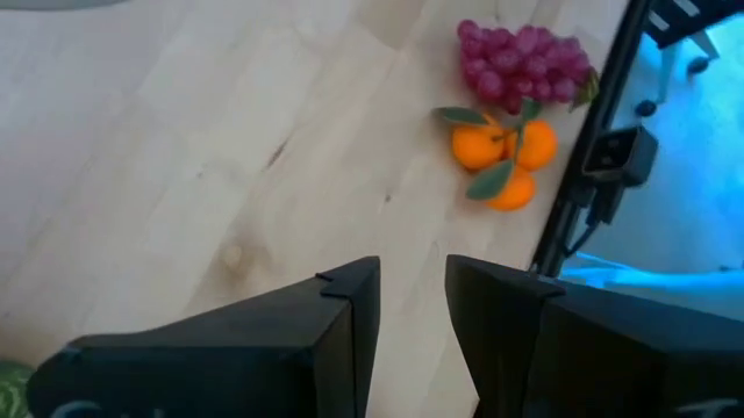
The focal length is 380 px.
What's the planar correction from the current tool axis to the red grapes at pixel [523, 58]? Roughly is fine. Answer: 105 mm right, 69 mm up
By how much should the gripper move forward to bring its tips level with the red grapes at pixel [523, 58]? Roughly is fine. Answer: About 219 mm
